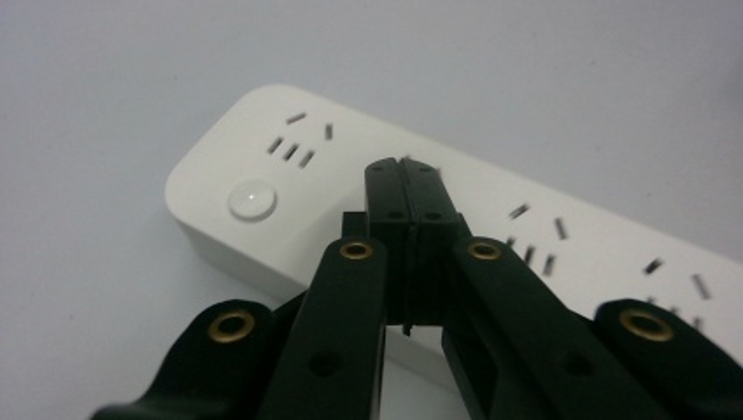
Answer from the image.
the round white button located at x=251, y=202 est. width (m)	0.015
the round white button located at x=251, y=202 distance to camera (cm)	12.1
